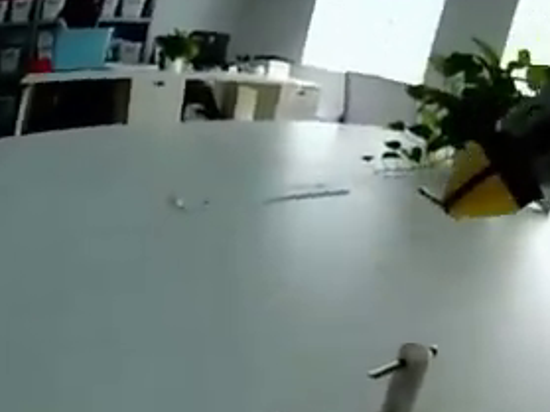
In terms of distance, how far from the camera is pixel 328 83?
4030 mm

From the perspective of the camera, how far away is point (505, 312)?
1.271ft

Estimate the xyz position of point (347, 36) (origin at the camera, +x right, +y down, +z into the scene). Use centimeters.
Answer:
(60.3, -165.0, 379.3)

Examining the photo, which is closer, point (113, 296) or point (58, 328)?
point (58, 328)

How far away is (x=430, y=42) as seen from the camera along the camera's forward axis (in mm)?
2988

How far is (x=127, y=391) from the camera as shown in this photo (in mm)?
252

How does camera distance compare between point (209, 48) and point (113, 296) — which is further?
point (209, 48)

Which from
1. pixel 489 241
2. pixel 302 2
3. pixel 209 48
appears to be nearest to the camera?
pixel 489 241

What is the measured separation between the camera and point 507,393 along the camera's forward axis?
268mm

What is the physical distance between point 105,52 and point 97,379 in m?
3.320

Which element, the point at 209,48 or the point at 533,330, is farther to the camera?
the point at 209,48

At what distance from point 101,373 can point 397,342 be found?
0.789 feet

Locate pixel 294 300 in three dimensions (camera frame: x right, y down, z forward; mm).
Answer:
(17, 86, 376)

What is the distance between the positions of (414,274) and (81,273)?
1.180 ft

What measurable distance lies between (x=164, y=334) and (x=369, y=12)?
151.63 inches

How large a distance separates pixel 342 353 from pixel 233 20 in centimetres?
565.3

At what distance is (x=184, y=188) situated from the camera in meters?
0.630

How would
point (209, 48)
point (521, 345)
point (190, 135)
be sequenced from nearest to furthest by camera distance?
point (521, 345)
point (190, 135)
point (209, 48)

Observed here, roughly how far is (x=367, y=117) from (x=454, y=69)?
94.0cm

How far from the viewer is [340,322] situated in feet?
1.147

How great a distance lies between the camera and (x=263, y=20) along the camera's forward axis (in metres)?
4.970

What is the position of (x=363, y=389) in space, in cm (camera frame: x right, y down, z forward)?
(5.9, 13.0, 27.3)

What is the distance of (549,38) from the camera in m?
2.128
